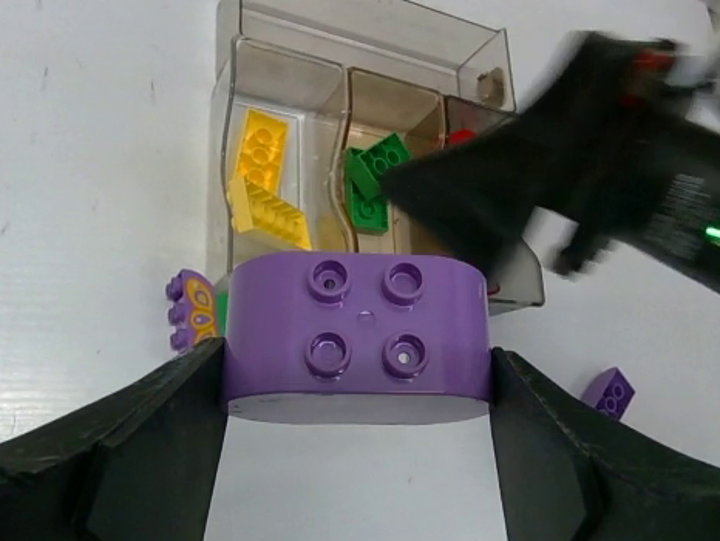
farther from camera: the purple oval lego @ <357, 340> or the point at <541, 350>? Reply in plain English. My answer is the point at <541, 350>.
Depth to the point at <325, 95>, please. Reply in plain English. About 44.5 centimeters.
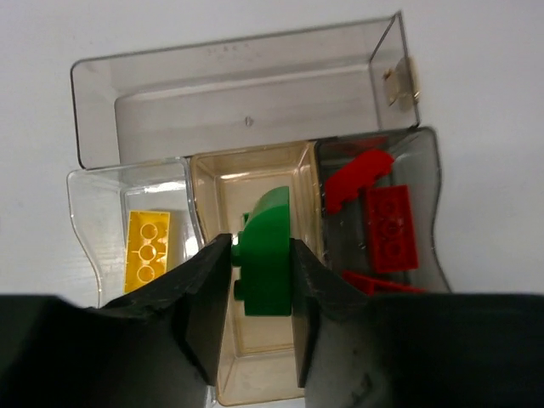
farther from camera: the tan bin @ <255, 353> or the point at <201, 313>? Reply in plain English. My answer is the tan bin @ <255, 353>.
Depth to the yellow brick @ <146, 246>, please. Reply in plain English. About 25.0 centimeters.
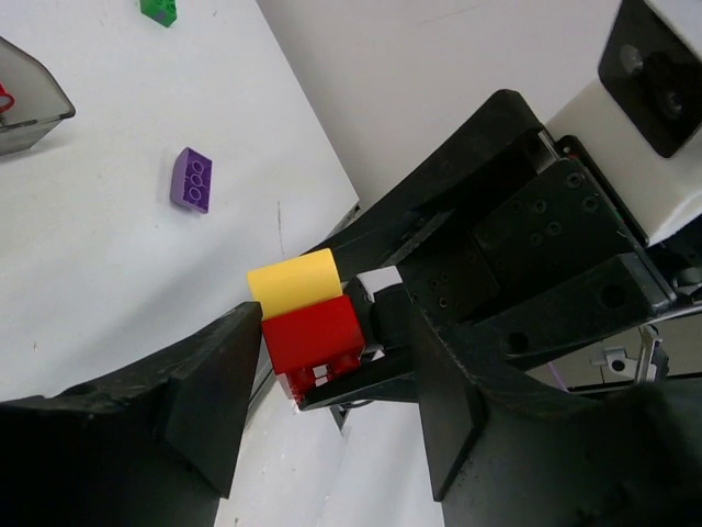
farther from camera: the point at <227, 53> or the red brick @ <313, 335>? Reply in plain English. My answer is the point at <227, 53>.
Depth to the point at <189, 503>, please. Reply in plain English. About 8.7 centimeters.
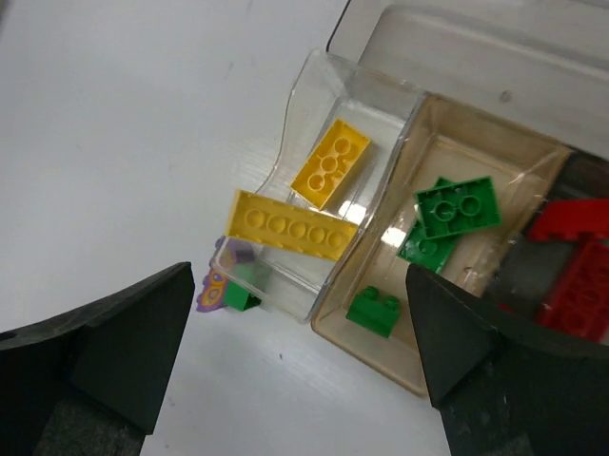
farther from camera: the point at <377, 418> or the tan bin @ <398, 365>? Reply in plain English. My answer is the point at <377, 418>.
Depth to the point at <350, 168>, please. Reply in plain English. About 26.6 centimeters.
